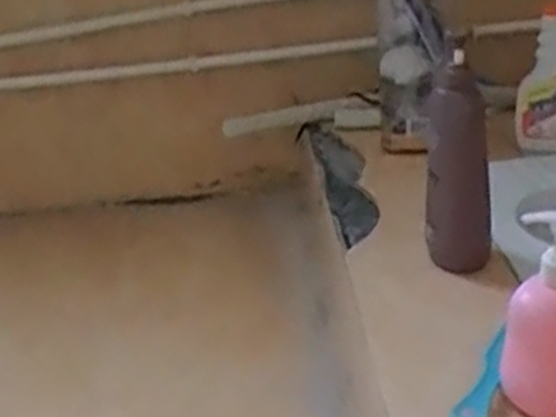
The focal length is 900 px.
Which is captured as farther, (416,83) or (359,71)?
(359,71)

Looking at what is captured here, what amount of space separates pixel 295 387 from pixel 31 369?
0.387 m

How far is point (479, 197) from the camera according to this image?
995mm

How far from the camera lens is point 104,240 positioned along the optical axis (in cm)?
152.9

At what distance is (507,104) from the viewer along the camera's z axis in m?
1.381

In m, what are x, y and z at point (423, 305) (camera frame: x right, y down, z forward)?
(0.162, 0.109, 1.006)

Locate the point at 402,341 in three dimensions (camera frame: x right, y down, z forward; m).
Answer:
(0.136, 0.145, 0.983)

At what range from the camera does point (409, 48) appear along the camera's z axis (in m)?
1.291

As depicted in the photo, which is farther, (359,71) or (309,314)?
(359,71)

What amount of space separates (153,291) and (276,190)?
34.1 centimetres

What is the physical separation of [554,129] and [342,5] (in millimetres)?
447

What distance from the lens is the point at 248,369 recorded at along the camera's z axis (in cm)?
120.7

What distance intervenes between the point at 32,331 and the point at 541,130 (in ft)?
2.635

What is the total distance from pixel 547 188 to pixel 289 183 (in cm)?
52.7

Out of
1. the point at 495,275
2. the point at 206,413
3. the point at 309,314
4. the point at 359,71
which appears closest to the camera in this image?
the point at 495,275

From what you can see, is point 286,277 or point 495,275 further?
point 286,277

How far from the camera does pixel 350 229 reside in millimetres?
1193

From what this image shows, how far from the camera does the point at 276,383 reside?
1.141m

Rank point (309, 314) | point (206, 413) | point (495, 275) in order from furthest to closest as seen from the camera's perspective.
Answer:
point (309, 314)
point (206, 413)
point (495, 275)

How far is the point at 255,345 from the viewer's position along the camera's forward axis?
49.34 inches

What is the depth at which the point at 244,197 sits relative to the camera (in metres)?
1.685

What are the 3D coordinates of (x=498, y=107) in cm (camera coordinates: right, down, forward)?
(34.0, -15.6, 138.4)

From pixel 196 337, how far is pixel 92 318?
0.578ft
